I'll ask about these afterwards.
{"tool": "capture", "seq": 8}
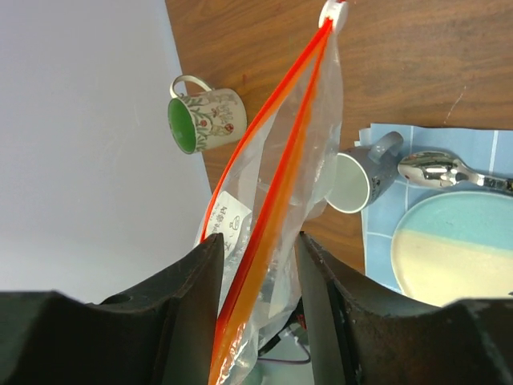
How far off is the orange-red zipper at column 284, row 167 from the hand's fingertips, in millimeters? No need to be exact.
34

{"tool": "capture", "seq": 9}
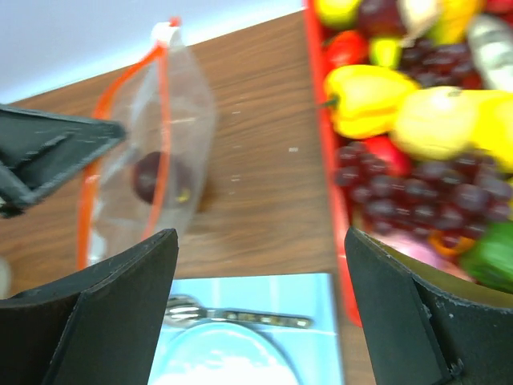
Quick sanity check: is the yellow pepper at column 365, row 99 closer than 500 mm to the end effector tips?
yes

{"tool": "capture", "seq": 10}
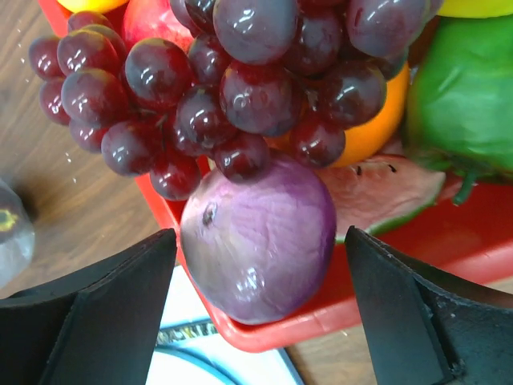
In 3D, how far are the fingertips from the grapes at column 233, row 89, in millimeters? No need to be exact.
81

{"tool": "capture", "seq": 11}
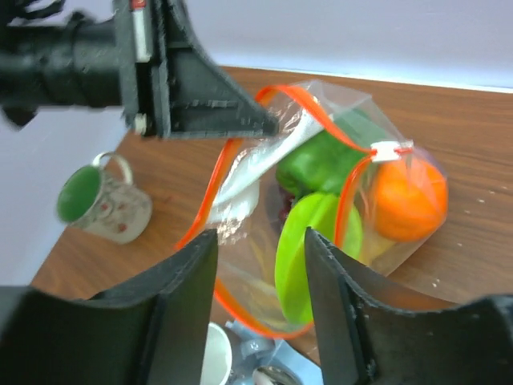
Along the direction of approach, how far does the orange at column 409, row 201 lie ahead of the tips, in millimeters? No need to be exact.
75

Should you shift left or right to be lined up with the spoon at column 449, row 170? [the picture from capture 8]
right

